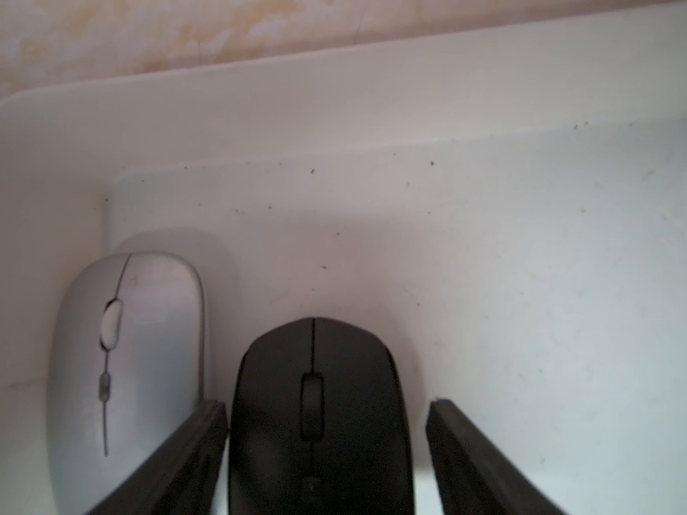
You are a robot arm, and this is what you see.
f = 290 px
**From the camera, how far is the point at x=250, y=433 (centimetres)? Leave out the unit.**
8.5

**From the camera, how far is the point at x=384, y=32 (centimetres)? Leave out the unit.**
11.7

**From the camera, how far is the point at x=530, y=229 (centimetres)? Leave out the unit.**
11.2

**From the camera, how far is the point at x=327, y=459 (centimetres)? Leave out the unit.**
8.3

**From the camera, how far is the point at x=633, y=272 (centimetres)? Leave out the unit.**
11.2

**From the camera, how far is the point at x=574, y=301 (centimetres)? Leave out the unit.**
11.2

